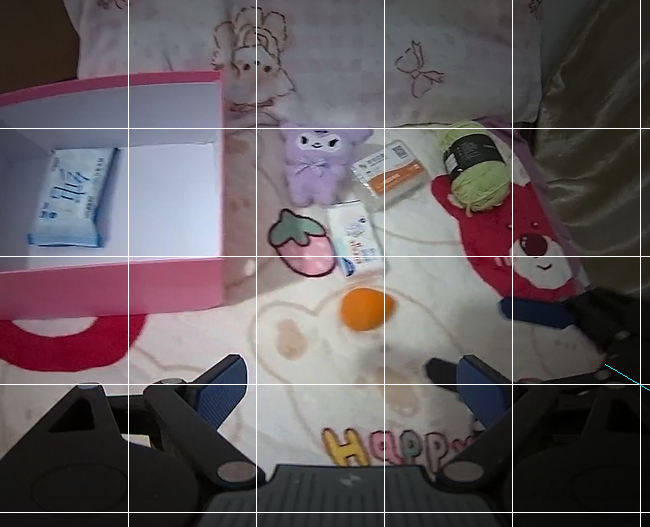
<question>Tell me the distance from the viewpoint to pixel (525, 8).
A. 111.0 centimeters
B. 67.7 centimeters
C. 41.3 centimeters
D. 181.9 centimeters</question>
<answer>C</answer>
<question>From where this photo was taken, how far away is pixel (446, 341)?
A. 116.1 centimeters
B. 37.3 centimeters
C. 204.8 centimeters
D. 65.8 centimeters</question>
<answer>B</answer>
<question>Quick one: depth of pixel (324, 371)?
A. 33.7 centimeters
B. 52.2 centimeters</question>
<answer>A</answer>
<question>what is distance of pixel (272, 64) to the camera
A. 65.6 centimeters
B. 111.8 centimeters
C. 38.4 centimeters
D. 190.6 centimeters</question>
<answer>C</answer>
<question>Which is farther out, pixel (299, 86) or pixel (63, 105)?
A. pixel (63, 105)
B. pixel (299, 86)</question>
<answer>B</answer>
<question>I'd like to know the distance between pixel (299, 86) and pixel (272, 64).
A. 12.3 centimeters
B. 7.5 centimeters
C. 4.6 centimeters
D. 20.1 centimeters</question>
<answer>C</answer>
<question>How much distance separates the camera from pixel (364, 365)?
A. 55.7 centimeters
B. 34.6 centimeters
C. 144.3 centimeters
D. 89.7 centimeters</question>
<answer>B</answer>
